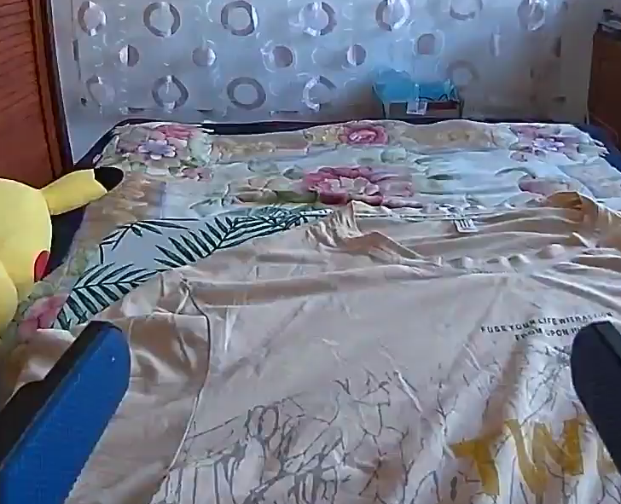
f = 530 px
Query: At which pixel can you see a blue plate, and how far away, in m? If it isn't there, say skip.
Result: skip
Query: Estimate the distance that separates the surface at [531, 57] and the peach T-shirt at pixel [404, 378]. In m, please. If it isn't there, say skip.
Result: 2.13 m
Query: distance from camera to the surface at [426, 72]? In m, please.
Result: 2.07 m
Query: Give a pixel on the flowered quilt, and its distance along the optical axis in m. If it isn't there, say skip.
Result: [362, 165], 1.30 m
